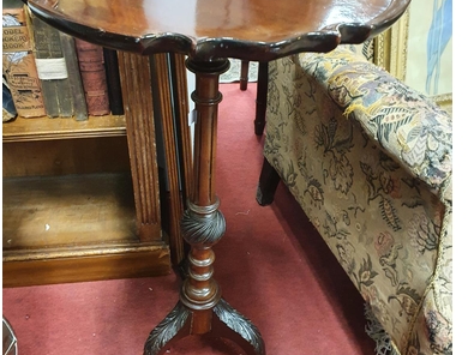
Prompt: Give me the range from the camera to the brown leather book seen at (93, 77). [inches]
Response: 54.7 inches

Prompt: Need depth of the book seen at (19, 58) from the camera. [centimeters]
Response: 136.9 centimeters

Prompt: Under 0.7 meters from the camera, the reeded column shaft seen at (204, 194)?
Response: no

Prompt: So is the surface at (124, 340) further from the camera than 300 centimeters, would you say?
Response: no

